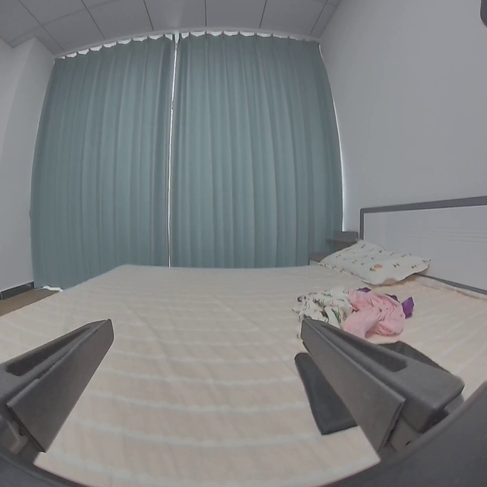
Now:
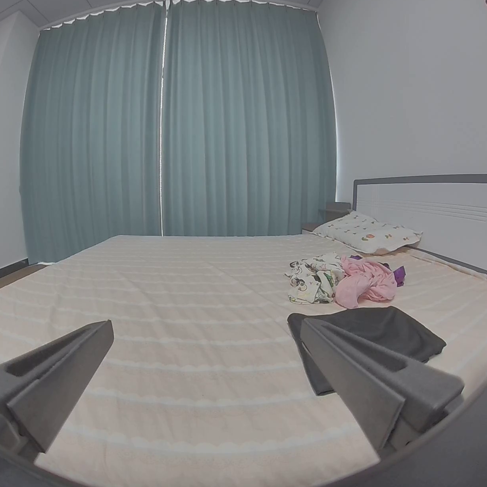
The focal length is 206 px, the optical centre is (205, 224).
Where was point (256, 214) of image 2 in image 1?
[264, 245]
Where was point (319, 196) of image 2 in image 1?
[326, 226]
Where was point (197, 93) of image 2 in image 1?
[205, 126]
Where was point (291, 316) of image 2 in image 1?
[298, 355]
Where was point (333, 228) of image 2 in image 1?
[341, 259]
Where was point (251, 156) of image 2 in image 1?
[258, 187]
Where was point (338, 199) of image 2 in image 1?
[345, 228]
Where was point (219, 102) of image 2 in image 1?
[226, 135]
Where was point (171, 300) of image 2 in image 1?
[178, 336]
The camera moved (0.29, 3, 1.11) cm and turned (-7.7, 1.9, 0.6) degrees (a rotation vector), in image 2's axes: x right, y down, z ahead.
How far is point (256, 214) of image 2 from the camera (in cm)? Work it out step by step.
Same point in image 1: (264, 245)
Lens distortion: small
With the camera's turn undone = (264, 245) rotated by (7.7, -1.9, -0.6) degrees = (256, 217)
Parallax in y = 217 - 214 = 3 px, too small to triangulate
Estimated depth ~ 187.0 cm
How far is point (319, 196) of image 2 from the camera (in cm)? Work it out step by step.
Same point in image 1: (326, 226)
Lens distortion: too large to triangulate
Estimated depth ~ 188.4 cm
